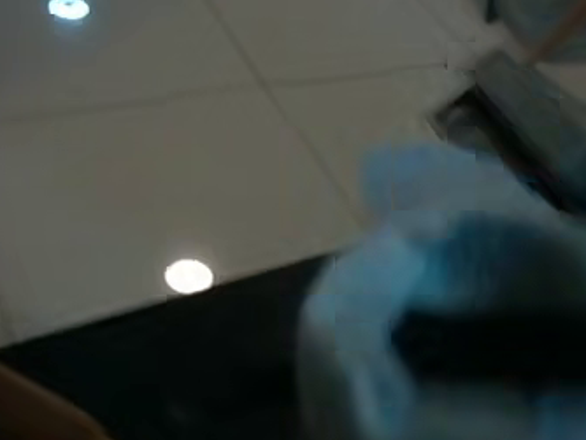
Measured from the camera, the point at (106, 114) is 42.7 inches away.
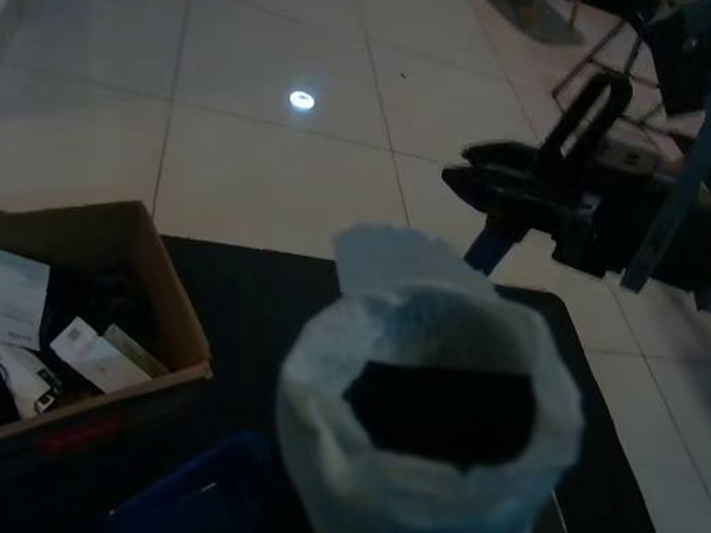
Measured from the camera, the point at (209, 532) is 25.1 inches away.
